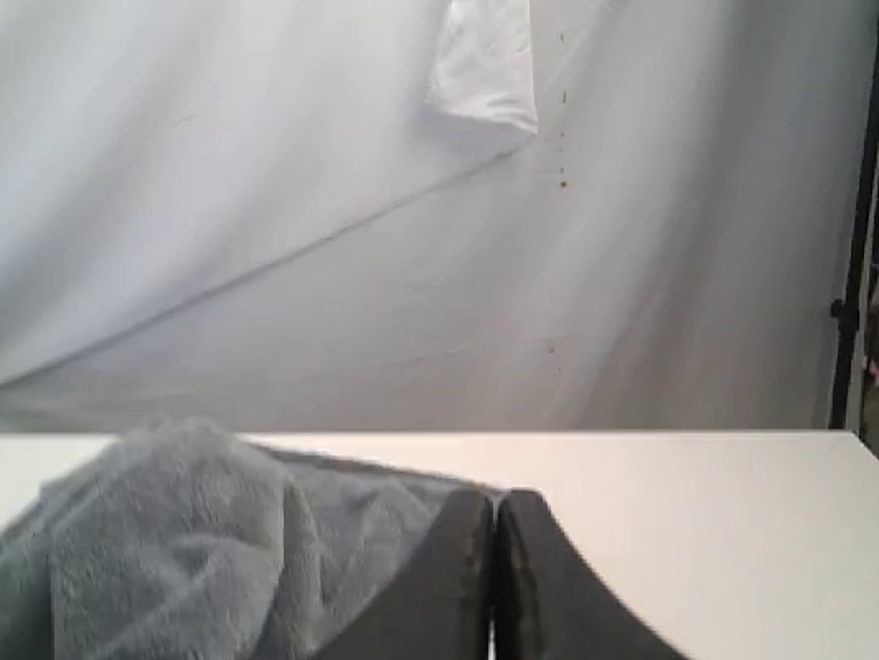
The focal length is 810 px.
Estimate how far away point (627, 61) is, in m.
1.132
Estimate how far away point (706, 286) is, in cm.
124.4
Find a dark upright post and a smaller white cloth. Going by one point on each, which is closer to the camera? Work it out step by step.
Dark upright post: at (861, 215), depth ≈ 120.3 cm
Smaller white cloth: at (487, 58), depth ≈ 107.7 cm
Comparison: 107.7 < 120.3
Answer: smaller white cloth
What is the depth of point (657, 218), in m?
1.206
